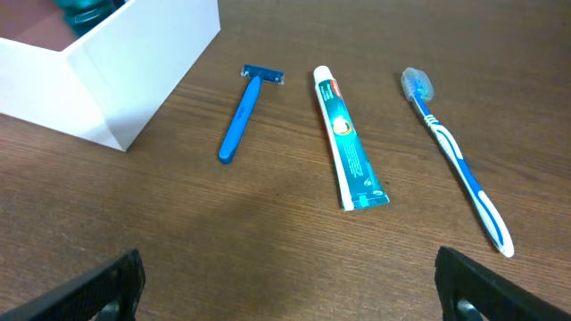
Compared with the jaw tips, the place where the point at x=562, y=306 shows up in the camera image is lower.
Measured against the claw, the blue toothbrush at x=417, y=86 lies right.
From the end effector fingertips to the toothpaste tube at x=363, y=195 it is 13.6 centimeters.
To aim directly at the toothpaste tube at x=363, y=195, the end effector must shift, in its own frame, down.
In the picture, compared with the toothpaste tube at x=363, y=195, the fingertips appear lower.
